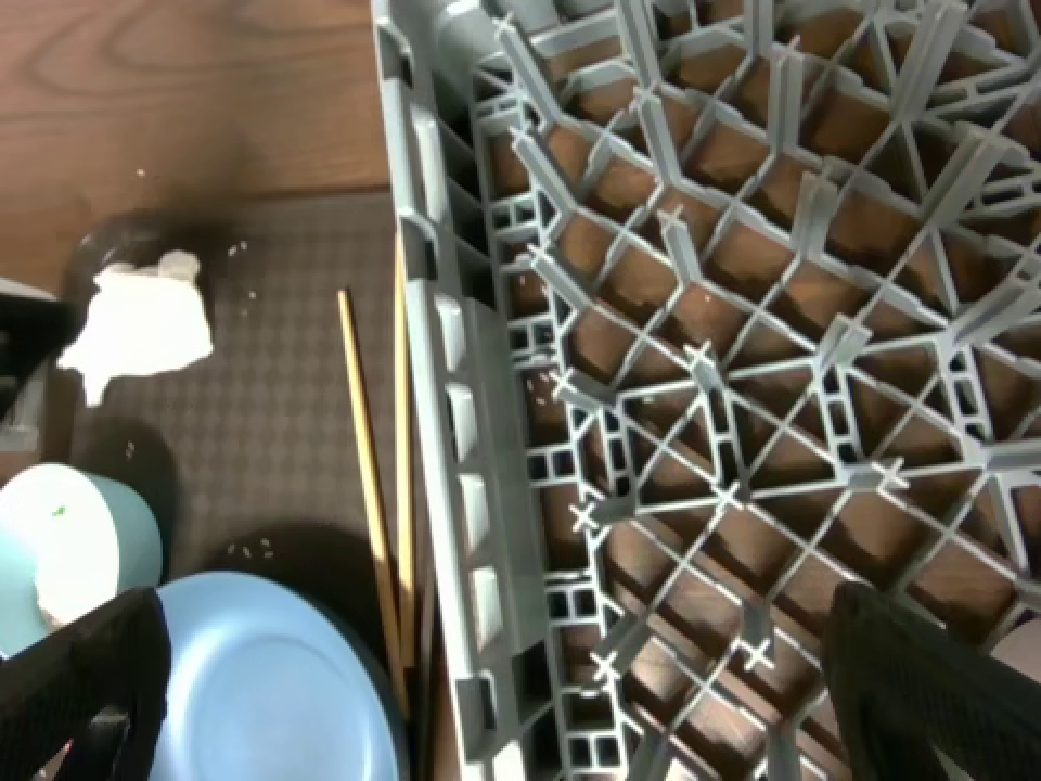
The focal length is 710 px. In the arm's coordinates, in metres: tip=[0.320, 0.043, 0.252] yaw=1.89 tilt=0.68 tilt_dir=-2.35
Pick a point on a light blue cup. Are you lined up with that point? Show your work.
Light blue cup: at (53, 489)
Where the gripper would land if it went straight down: (687, 545)
Offset right in the picture: about -0.372 m
Offset up in the picture: about 0.026 m
Picture right, in the arm's axes = (cos(yaw), sin(yaw)) = (cos(1.89), sin(1.89)) = (-0.314, 0.949)
Picture up, in the arm's axes = (-sin(yaw), cos(yaw)) = (-0.949, -0.314)
Move = offset right * picture right + offset up * picture up = -0.372 * (-0.314, 0.949) + 0.026 * (-0.949, -0.314) = (0.092, -0.361) m
Goal = tip + move = (0.320, 0.043) + (0.092, -0.361) = (0.412, -0.318) m
Distance to move = sqrt(0.092^2 + (-0.361)^2) = 0.373 m
Lined up (within 0.02 m)? 0.373 >= 0.02, so no
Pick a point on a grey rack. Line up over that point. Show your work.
Grey rack: at (677, 161)
Where the gripper would land if it went straight down: (687, 545)
Offset right in the picture: about 0.006 m
Offset up in the picture: about 0.176 m
Picture right, in the arm's axes = (cos(yaw), sin(yaw)) = (cos(1.89), sin(1.89)) = (-0.314, 0.949)
Picture up, in the arm's axes = (-sin(yaw), cos(yaw)) = (-0.949, -0.314)
Move = offset right * picture right + offset up * picture up = 0.006 * (-0.314, 0.949) + 0.176 * (-0.949, -0.314) = (-0.169, -0.050) m
Goal = tip + move = (0.320, 0.043) + (-0.169, -0.050) = (0.151, -0.007) m
Distance to move = sqrt((-0.169)^2 + (-0.050)^2) = 0.176 m
Lined up before moving (within 0.02 m)? 0.176 >= 0.02, so no
